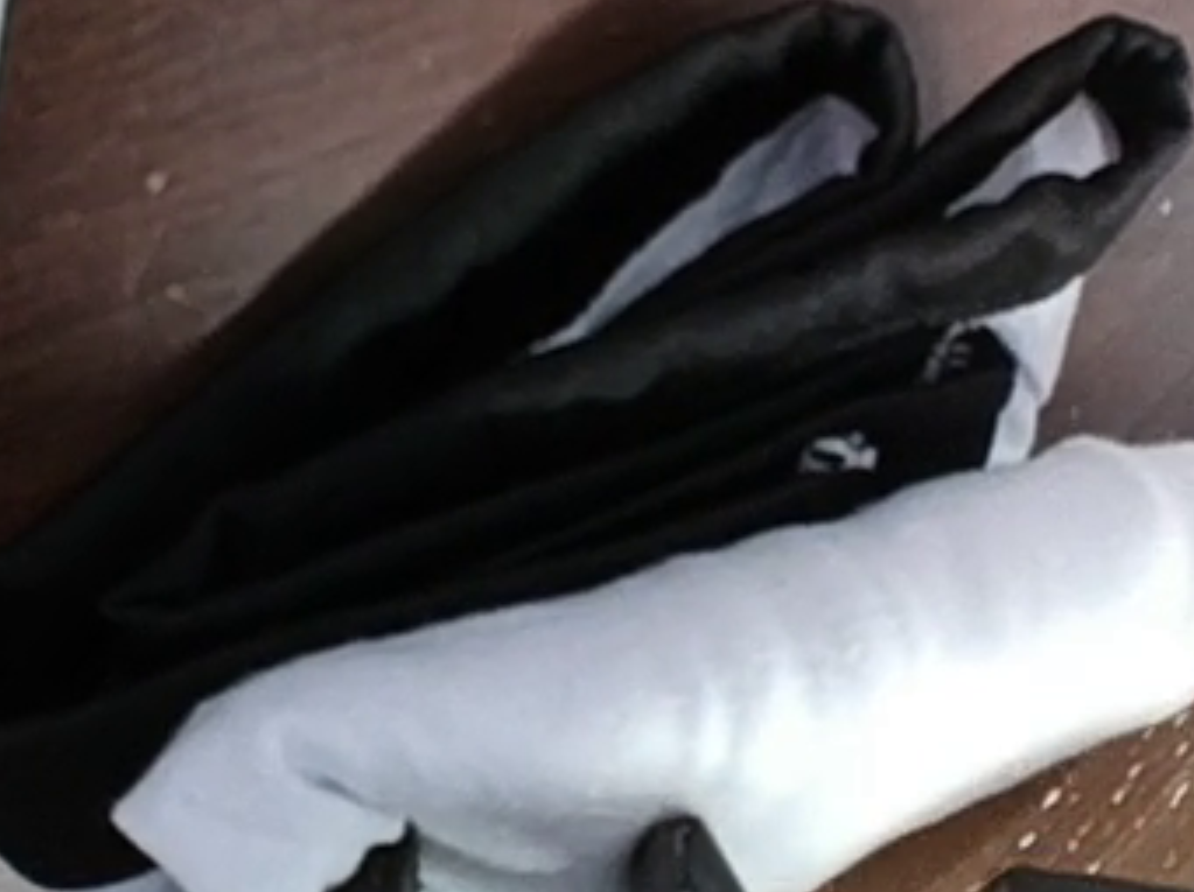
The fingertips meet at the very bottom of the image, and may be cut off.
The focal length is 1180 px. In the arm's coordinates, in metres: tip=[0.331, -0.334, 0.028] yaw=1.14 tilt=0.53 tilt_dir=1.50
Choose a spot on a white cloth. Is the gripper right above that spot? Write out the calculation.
White cloth: at (814, 690)
Spot straight below the gripper: (513, 875)
Offset right in the picture: about 0.019 m
Offset up in the picture: about 0.022 m
Picture right, in the arm's axes = (cos(yaw), sin(yaw)) = (cos(1.14), sin(1.14)) = (0.418, 0.909)
Picture up, in the arm's axes = (-sin(yaw), cos(yaw)) = (-0.909, 0.418)
Move = offset right * picture right + offset up * picture up = 0.019 * (0.418, 0.909) + 0.022 * (-0.909, 0.418) = (-0.012, 0.026) m
New position = tip + move = (0.331, -0.334) + (-0.012, 0.026) = (0.319, -0.308) m
Length of the move = sqrt((-0.012)^2 + 0.026^2) = 0.029 m
Lined up (within 0.02 m)? 0.029 >= 0.02, so no
